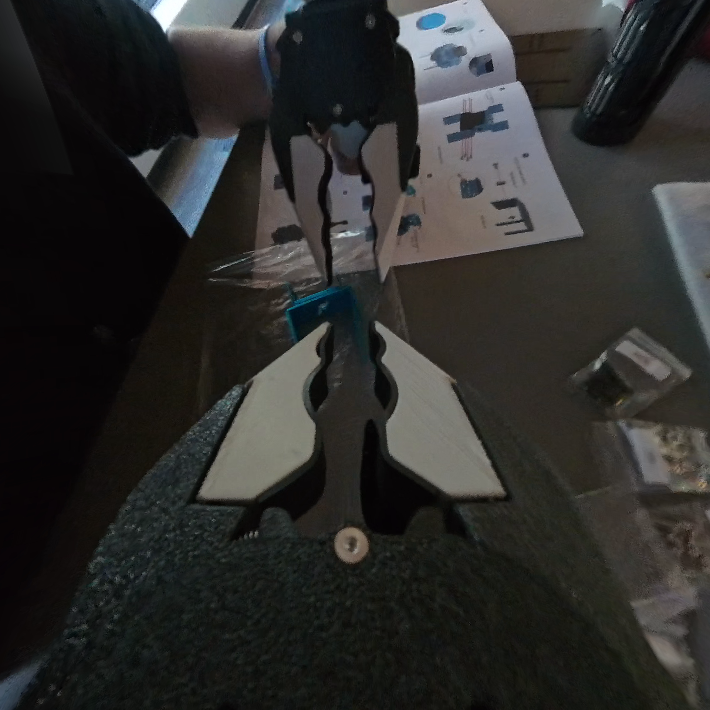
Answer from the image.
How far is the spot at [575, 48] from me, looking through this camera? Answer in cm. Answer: 32.4
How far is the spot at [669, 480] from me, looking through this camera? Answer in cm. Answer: 16.3
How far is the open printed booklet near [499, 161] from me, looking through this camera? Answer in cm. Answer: 28.5
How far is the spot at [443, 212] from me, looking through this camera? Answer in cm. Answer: 27.6
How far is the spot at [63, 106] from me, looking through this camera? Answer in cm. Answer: 23.4
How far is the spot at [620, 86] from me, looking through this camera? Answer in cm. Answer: 23.7
